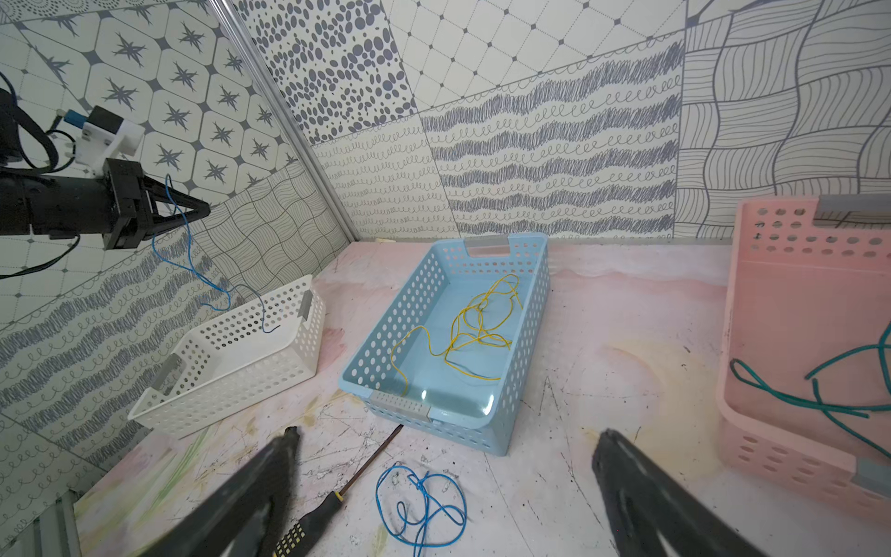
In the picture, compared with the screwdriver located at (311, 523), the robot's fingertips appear higher.
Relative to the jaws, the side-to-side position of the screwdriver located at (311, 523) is 14 centimetres to the left.
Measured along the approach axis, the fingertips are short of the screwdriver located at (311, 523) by 12 centimetres.
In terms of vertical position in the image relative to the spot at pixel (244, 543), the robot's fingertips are further up.
